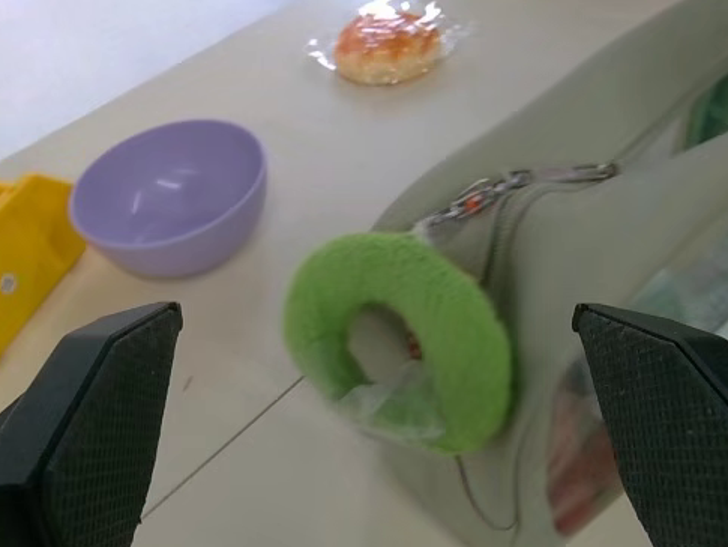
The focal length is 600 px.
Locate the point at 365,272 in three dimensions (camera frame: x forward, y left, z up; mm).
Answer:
(169, 0, 0)

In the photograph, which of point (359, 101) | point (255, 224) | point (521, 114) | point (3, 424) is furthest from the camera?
point (359, 101)

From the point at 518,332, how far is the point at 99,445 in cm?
12.7

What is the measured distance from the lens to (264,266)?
1.278ft

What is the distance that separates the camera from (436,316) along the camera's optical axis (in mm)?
161

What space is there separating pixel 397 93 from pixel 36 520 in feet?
1.651

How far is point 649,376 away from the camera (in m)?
0.084

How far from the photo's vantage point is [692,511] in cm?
7.4

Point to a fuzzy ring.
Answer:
(461, 349)

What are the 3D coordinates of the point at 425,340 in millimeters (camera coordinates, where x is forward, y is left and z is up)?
(164, -17, -18)

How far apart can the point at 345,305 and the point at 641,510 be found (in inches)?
4.10

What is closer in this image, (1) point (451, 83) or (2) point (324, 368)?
(2) point (324, 368)

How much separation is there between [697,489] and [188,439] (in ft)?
0.905

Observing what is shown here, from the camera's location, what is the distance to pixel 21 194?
36.5 centimetres

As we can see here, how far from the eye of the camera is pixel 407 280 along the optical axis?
16.3 centimetres

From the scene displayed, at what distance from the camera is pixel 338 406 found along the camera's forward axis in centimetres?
18.6

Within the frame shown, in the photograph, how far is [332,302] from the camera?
17.7 cm

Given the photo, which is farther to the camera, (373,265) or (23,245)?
(23,245)
